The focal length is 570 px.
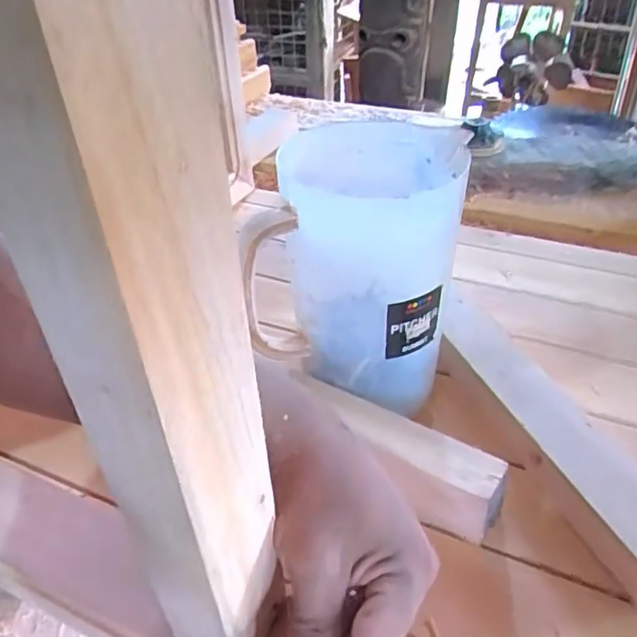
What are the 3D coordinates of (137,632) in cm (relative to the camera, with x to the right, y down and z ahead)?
(-10.1, 17.5, 32.0)

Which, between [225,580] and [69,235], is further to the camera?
[225,580]

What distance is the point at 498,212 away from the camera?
84.0cm

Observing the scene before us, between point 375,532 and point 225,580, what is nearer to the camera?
point 225,580

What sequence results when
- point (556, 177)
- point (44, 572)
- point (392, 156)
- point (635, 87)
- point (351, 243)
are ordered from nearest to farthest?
1. point (44, 572)
2. point (392, 156)
3. point (351, 243)
4. point (556, 177)
5. point (635, 87)

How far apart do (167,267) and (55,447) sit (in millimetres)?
384

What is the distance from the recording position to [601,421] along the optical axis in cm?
47.8

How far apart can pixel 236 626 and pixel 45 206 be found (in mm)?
213

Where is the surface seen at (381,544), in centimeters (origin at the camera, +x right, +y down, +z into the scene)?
(3.0, 10.7, 27.2)

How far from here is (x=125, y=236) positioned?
141 millimetres

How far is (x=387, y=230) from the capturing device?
0.49 meters

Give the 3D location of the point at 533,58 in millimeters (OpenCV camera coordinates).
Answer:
(903, -1092, 2405)

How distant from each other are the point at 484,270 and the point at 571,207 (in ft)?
0.79

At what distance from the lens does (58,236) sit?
5.57 inches

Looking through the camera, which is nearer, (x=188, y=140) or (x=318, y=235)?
(x=188, y=140)

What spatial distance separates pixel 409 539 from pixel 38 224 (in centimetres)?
21.7

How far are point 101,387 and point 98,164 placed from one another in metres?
0.07

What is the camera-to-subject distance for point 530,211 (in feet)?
2.72

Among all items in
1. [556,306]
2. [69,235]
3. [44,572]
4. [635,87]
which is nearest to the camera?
[69,235]

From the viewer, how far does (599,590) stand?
375mm

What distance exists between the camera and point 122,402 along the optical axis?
17.2 cm

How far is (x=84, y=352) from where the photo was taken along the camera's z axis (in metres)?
0.17

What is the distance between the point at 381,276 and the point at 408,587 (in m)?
0.30
